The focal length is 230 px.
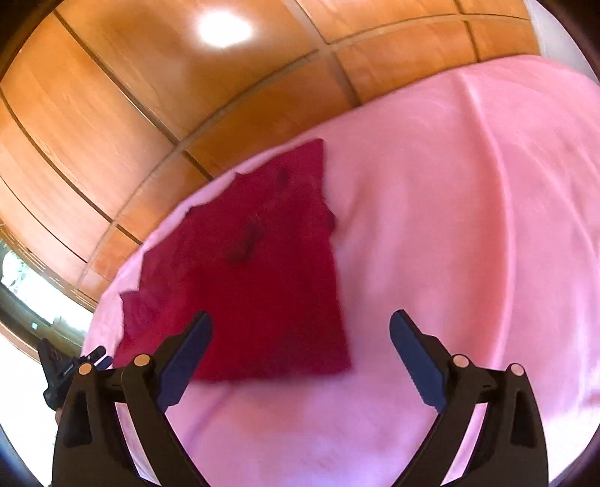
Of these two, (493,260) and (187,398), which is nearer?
(493,260)

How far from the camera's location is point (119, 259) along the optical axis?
2.182 feet

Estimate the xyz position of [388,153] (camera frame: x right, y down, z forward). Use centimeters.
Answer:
(10.2, -11.6, 23.7)

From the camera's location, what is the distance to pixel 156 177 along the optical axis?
1.553 feet

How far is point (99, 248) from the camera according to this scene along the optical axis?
1.999ft

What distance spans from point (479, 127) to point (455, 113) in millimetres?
53

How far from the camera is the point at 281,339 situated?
0.549 feet

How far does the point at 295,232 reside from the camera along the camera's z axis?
0.721 ft

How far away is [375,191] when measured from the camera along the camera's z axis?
21.3cm

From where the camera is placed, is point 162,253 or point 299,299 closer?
point 299,299

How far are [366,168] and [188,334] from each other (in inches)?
9.27

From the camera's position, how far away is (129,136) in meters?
0.38

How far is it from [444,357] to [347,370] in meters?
0.08

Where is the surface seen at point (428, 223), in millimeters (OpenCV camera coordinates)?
(101, -24, 162)

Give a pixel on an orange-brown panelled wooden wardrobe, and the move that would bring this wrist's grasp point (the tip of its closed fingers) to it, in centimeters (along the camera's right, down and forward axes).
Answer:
(149, 93), offset (-30.6, -36.4, 19.0)

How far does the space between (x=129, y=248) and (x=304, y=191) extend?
697 millimetres

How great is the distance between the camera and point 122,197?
494 mm

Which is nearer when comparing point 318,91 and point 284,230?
point 284,230
